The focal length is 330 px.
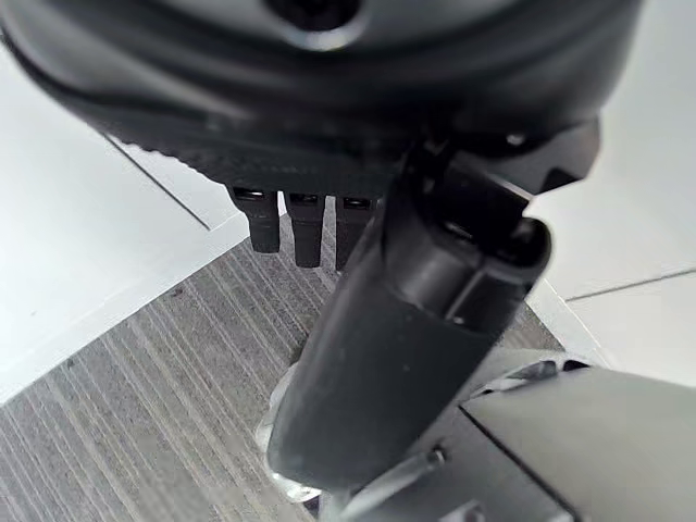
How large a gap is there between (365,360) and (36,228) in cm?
49.5

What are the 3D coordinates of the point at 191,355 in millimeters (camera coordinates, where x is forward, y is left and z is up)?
(589, 305, -144)

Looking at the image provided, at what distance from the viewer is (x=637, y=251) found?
0.41 m

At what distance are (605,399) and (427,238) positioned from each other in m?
0.08

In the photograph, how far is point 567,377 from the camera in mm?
102

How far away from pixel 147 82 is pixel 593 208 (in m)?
0.50

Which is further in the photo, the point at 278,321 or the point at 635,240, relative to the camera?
the point at 278,321

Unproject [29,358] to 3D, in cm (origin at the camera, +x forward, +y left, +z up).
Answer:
(51.7, 52.5, -13.3)

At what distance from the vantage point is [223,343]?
59.3 cm

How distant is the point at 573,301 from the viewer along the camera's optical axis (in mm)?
606

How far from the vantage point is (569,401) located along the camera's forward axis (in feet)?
0.29

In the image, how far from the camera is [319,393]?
0.06 metres

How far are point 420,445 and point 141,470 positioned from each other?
2.275 ft

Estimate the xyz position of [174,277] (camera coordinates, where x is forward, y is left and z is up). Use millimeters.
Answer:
(606, 345, -7)

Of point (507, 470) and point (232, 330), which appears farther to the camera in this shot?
point (232, 330)

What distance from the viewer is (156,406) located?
0.57 meters

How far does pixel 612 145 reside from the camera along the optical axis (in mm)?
340

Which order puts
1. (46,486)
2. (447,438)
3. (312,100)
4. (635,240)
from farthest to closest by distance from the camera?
(46,486)
(635,240)
(447,438)
(312,100)

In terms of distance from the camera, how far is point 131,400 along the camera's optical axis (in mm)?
571

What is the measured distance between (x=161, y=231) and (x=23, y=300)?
0.624 feet

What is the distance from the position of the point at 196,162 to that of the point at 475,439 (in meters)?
0.07

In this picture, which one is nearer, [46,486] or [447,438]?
[447,438]

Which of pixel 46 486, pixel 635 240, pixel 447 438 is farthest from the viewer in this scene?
pixel 46 486
